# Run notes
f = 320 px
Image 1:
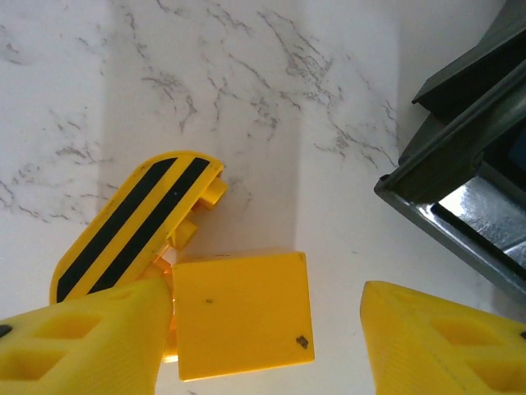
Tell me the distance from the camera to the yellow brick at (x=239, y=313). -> The depth is 9.0 cm.
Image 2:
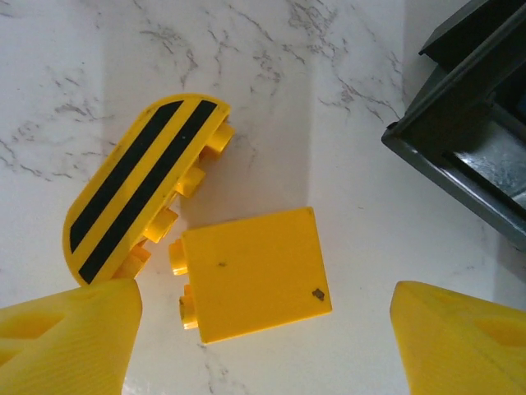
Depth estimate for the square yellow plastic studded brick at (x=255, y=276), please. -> About 9.2 cm.
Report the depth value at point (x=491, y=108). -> The camera is 9.0 cm from point (x=491, y=108).
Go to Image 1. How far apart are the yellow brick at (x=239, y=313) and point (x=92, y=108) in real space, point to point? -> approx 9.2 cm
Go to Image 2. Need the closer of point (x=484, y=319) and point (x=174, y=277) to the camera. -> Point (x=484, y=319) sits closer.
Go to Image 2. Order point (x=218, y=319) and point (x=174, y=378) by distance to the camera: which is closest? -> Point (x=218, y=319) is closer to the camera.
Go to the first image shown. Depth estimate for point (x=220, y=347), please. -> Maybe 8.8 cm.
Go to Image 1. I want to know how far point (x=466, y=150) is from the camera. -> Around 8.8 cm.
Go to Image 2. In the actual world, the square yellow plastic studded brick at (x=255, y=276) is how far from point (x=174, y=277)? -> Roughly 3.9 cm in a straight line.
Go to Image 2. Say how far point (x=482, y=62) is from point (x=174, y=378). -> My estimate is 13.8 cm.
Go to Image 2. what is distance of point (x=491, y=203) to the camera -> Estimated at 10.2 cm.
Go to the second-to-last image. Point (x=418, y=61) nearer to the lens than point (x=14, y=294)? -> No
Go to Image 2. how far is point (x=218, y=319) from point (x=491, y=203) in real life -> Approximately 9.2 cm.
